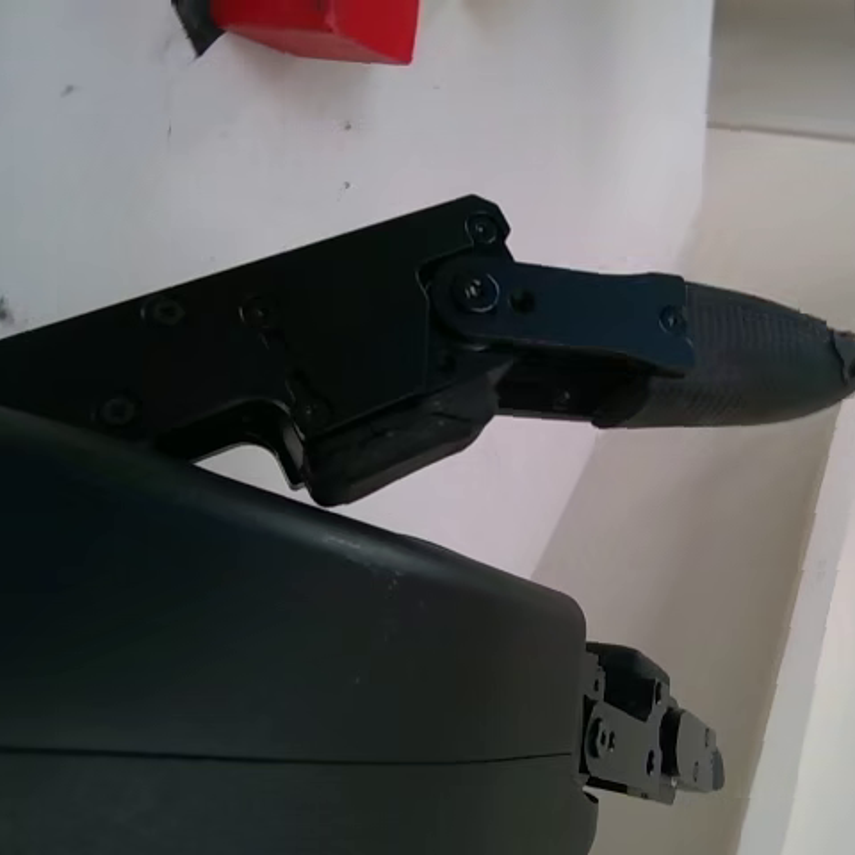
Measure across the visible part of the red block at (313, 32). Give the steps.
Physical span ~ 5.9 cm
Edge pixels: (236, 32), (415, 32)
Span in the image = 415 - 236 = 179 px
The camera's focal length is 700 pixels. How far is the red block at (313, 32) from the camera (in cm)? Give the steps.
Distance = focal length * physical span / span in the image = 700 * 5.9 / 179 = 23.1 cm
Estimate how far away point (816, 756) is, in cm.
69.2
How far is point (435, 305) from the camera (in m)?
0.086
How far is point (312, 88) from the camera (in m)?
0.272
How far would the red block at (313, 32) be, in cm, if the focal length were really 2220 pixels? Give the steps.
Distance = focal length * physical span / span in the image = 2220 * 5.9 / 179 = 73.2 cm
